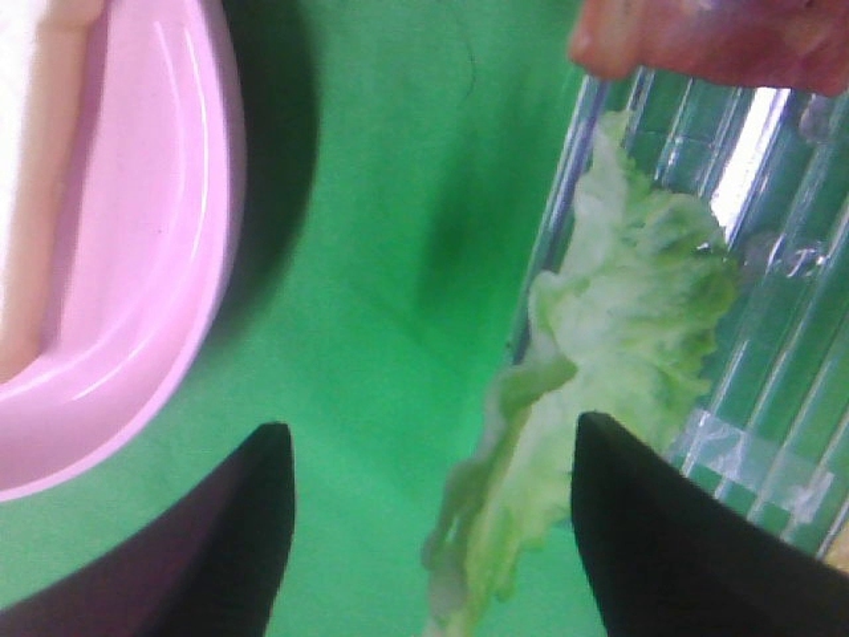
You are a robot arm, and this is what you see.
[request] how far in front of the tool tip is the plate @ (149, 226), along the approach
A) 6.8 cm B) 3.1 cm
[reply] A
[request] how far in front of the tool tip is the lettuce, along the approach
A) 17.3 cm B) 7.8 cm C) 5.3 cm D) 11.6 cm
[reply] C
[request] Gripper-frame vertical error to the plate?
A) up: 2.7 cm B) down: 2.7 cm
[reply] A
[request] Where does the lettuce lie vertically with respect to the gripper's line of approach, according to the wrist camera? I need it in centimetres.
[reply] up: 0.6 cm
